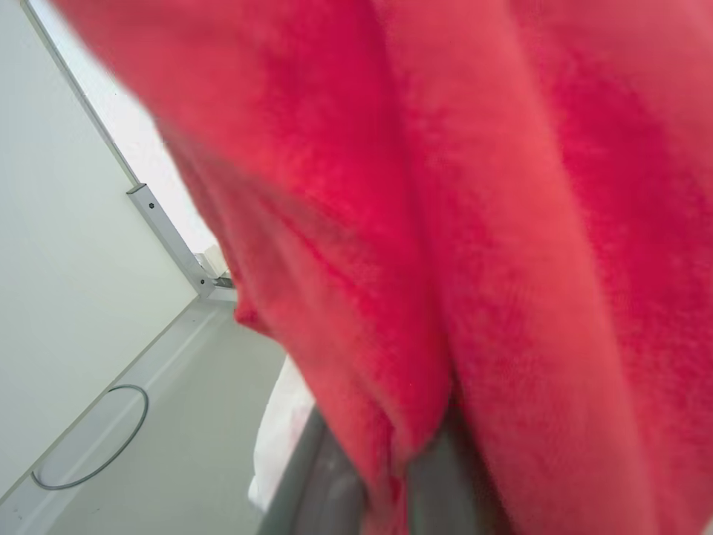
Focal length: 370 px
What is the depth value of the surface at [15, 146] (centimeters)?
The surface at [15, 146] sits about 71.5 centimeters away.
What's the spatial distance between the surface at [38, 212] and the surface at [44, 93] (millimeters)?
Around 227 millimeters.
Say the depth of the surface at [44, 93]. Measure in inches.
Depth: 29.7 inches.
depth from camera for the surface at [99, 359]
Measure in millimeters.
It's roughly 821 millimeters from the lens.
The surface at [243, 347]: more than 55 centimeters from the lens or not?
yes
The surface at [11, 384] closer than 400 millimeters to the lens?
no
